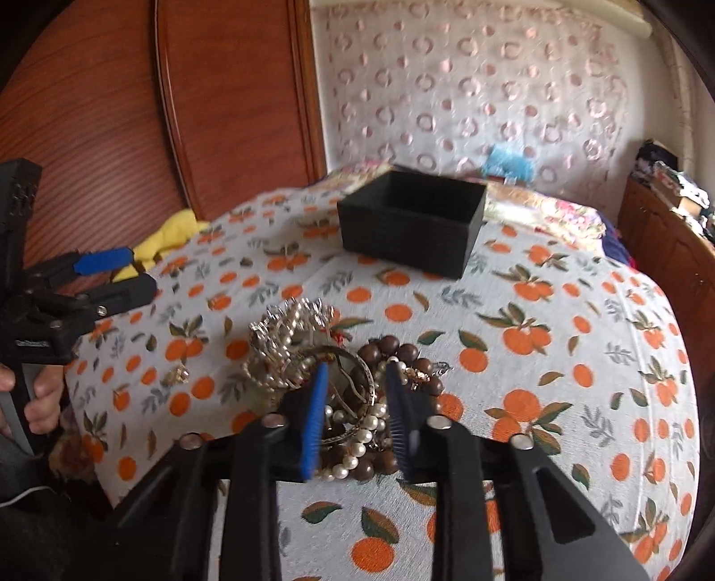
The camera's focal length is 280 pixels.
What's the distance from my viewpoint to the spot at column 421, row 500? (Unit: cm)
About 11.4 cm.
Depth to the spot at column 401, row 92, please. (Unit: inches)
About 62.4 in.
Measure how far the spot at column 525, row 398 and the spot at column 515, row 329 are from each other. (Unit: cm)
About 6.3 cm.
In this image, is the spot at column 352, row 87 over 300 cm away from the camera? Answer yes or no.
No.
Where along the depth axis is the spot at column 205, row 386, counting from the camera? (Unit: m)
About 0.177 m.
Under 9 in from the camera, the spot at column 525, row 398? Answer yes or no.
Yes.
